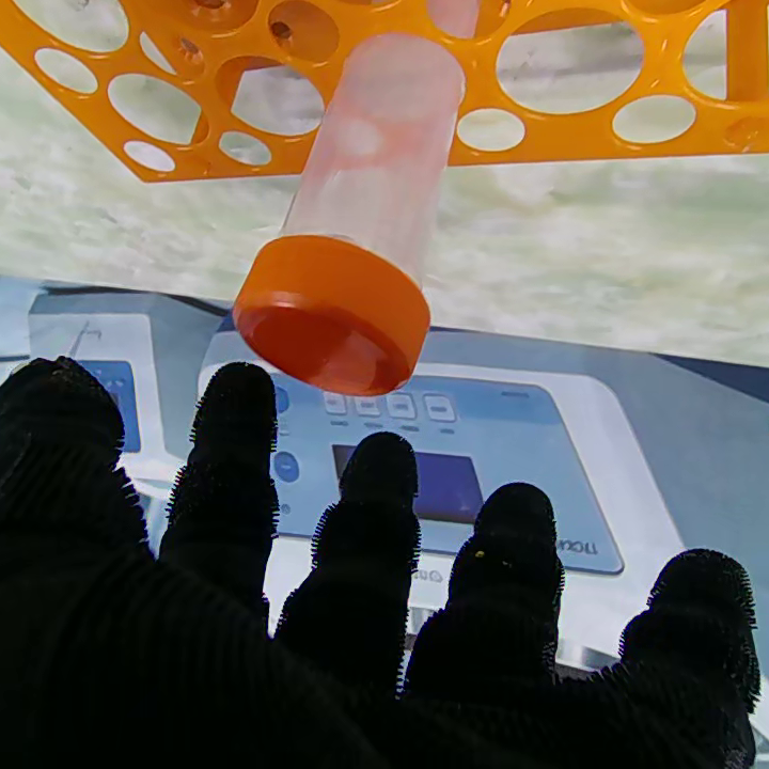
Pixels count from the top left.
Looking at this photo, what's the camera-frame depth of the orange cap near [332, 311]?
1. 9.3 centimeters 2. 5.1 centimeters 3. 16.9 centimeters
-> 1
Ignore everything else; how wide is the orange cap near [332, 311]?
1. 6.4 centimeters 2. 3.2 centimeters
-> 2
